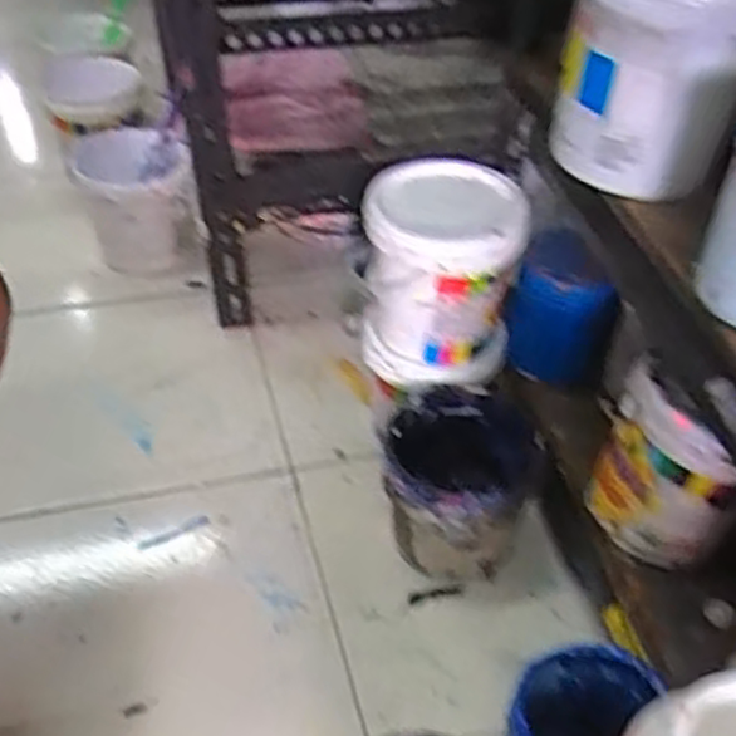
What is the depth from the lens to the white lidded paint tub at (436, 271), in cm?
72.8
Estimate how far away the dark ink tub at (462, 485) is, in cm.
73.1
